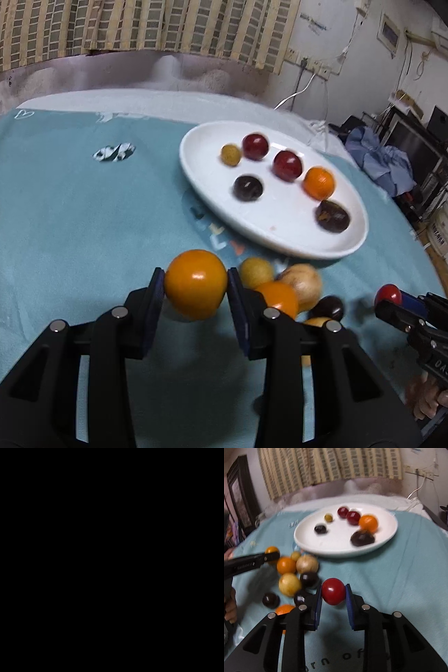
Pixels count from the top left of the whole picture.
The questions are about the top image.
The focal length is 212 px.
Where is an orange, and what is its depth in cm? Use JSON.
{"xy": [196, 283], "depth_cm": 9.9}
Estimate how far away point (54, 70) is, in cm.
62.8
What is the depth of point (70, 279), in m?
0.132
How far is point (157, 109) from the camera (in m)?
0.378
